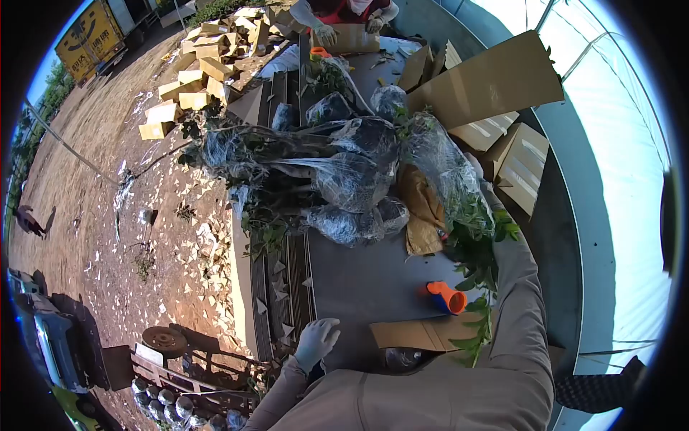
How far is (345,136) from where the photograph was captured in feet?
1.685

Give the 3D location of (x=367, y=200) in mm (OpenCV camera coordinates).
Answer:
(57, -46, 482)

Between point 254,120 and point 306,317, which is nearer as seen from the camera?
point 306,317

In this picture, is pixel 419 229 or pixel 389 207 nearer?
pixel 389 207

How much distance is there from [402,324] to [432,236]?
1.037ft

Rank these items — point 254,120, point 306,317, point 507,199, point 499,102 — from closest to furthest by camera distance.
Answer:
point 499,102 < point 507,199 < point 306,317 < point 254,120

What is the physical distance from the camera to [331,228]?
552 mm

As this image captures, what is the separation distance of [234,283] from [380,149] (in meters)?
1.355

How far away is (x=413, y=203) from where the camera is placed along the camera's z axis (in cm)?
71.4

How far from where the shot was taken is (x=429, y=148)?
0.401m

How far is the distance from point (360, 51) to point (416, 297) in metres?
1.297

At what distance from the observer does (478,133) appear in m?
0.699

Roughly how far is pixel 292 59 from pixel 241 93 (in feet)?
2.075

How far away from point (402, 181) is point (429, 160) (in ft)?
1.196

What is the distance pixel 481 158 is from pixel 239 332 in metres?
1.700

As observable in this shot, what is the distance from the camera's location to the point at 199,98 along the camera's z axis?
1676 mm

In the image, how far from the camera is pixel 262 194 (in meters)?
0.638

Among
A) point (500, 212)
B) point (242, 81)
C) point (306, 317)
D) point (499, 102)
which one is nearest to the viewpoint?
point (500, 212)

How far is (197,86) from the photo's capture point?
65.78 inches

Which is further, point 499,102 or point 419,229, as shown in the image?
point 419,229

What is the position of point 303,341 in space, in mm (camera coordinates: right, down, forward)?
(-97, 304, 496)

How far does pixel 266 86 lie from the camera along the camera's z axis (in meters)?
1.238

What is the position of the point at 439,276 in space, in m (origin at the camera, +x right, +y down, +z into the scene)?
(0.344, 0.193, 0.707)
